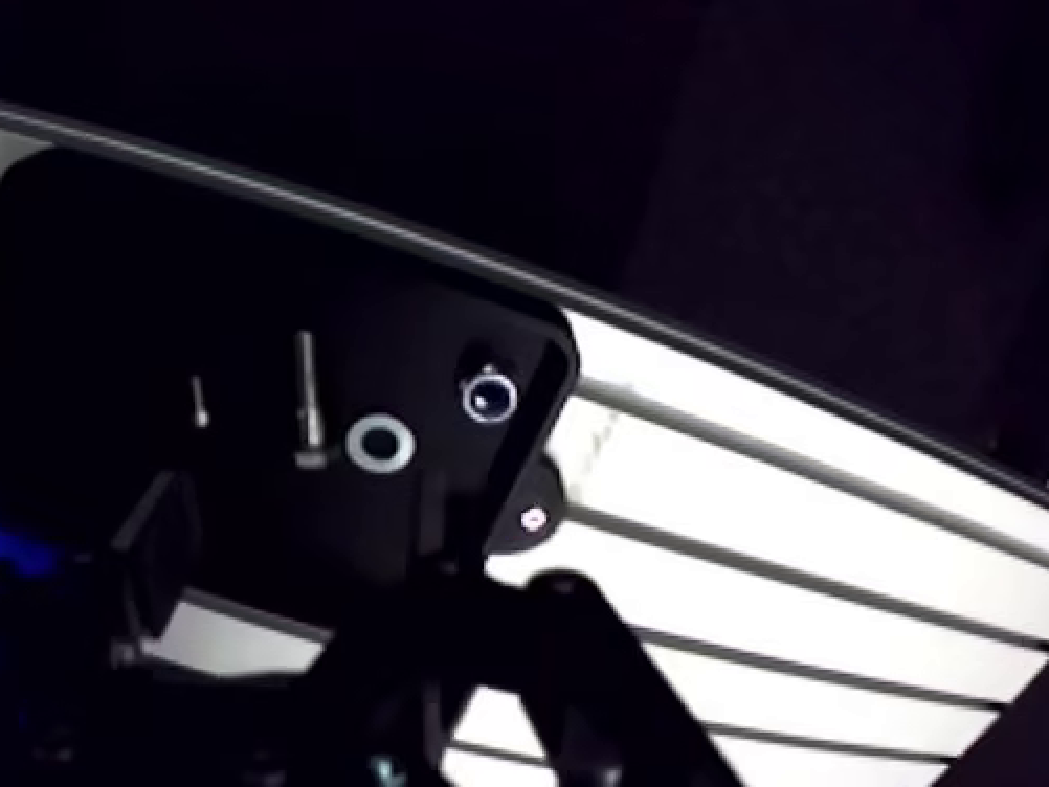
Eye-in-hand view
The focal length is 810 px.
(1) Coming at the small screw @ column 199, row 402 from the same side as the nut @ column 484, row 394: is that the right or left in the camera image?
Solution: right
(2) If the small screw @ column 199, row 402 and the washer @ column 380, row 442 got mixed up and traded places, where would the small screw @ column 199, row 402 sit relative to the washer @ column 380, row 442 afterward, right or left?
Solution: right
